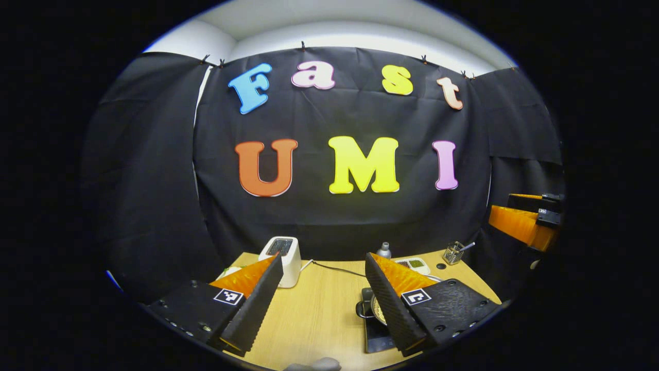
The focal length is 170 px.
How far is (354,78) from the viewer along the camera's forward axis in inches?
23.23

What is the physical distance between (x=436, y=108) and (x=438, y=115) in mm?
39

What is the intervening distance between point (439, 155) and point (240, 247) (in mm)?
1146

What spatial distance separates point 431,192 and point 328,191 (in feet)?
1.621

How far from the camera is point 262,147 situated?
652 mm

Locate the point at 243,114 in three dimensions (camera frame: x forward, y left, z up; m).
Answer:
(0.621, 0.391, 0.395)

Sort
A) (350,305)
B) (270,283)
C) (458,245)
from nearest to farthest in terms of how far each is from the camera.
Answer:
(270,283), (350,305), (458,245)

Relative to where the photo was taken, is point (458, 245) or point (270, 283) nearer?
point (270, 283)

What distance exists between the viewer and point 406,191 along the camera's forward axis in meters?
0.683

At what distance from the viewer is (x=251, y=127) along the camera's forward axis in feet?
2.079

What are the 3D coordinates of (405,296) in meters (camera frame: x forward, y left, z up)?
(0.070, -0.046, -0.071)

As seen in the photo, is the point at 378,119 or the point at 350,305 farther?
the point at 378,119

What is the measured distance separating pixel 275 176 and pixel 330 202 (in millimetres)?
266

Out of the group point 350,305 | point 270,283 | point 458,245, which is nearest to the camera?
point 270,283

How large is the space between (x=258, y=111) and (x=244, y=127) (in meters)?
0.104

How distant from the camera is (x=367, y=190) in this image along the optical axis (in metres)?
0.683

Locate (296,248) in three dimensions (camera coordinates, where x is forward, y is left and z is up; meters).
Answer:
(0.575, 0.118, -0.249)

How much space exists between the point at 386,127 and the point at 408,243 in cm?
64.8

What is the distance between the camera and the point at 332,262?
2.060ft

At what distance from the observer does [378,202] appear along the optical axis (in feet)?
2.270

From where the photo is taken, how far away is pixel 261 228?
2.344ft

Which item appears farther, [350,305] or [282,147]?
[282,147]

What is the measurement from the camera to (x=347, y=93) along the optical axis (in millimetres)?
607
